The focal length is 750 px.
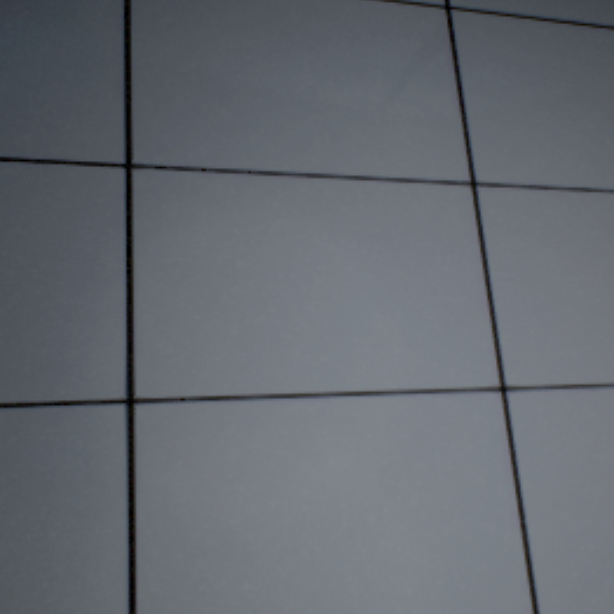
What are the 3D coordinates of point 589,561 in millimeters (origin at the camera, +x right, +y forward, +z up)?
(597, 1671, -535)

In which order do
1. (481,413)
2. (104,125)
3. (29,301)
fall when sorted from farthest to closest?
(481,413) → (104,125) → (29,301)

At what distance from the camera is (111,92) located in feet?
5.13

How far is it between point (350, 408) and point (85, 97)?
860mm

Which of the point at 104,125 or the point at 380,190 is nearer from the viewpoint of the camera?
the point at 104,125

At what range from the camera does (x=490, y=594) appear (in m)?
1.58

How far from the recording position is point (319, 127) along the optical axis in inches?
67.1

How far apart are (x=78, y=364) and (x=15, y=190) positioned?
14.6 inches

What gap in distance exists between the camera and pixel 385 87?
1785mm

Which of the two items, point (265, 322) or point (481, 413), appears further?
point (481, 413)

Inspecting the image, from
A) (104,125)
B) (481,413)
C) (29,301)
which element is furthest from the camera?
(481,413)

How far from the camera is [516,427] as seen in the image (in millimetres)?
1689

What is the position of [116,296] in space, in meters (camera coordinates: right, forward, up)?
(-0.38, 1.47, 0.03)

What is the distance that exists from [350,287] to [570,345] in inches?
21.8

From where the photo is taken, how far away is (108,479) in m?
1.40

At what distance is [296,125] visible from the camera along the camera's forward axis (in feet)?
5.53

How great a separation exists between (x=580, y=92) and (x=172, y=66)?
1.08 m

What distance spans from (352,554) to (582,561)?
0.52 metres

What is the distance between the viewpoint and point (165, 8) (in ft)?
5.41

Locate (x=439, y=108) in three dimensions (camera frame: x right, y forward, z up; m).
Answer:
(0.32, 1.82, 0.49)

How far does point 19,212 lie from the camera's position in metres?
1.45

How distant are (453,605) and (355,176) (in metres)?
0.92
